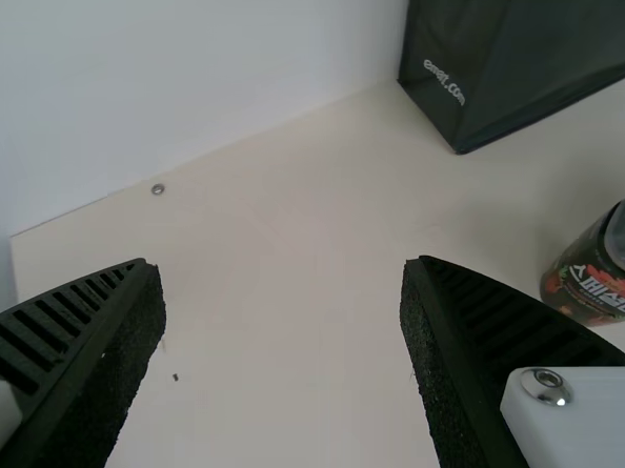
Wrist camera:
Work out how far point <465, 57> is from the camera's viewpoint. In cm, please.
37.6 centimeters
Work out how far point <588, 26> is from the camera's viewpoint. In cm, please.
36.1 centimeters
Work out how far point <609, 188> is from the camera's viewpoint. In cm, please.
41.6 centimeters
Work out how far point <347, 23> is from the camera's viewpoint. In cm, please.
40.4 centimeters
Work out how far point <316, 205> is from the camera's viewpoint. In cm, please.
43.3 centimeters
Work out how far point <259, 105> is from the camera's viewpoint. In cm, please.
44.2 centimeters
